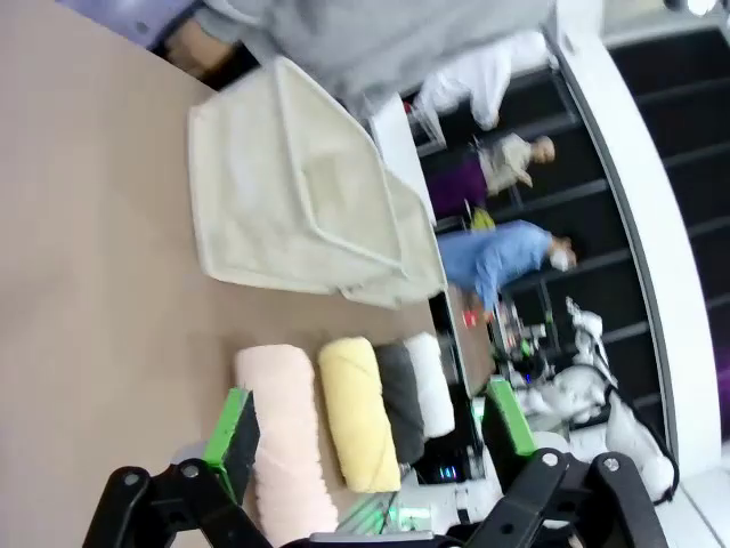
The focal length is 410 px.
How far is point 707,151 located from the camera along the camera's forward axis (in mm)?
3106

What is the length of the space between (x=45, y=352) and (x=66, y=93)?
0.232 m

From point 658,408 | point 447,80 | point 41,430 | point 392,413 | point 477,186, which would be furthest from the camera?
point 658,408

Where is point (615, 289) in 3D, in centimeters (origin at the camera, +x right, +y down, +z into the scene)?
(257.7, 9.4, 372.0)

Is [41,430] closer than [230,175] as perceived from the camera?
Yes

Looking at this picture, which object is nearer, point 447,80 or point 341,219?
point 341,219

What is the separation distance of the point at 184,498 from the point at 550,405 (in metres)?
1.175

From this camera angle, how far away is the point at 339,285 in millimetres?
620

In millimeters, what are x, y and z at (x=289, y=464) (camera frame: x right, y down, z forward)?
(-73, 179, 371)

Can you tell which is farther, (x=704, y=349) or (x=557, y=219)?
(x=557, y=219)

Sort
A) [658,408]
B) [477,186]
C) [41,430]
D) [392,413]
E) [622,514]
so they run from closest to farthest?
[622,514] → [41,430] → [392,413] → [477,186] → [658,408]

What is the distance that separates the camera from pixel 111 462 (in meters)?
0.251

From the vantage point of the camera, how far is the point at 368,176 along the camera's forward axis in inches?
25.59

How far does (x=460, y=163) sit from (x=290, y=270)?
269.0 cm

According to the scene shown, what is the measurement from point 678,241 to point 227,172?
172.36 inches

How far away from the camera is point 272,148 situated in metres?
0.386

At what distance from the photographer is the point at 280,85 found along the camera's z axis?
0.389m

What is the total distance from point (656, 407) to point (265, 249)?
446.8 cm

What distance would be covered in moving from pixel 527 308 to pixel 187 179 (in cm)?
415.6

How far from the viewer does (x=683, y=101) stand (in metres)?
3.214

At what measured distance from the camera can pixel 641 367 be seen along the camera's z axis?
137.18 inches

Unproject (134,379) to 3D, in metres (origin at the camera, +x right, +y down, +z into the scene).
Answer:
(-0.190, 0.082, 0.298)

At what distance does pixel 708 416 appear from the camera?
2939 mm
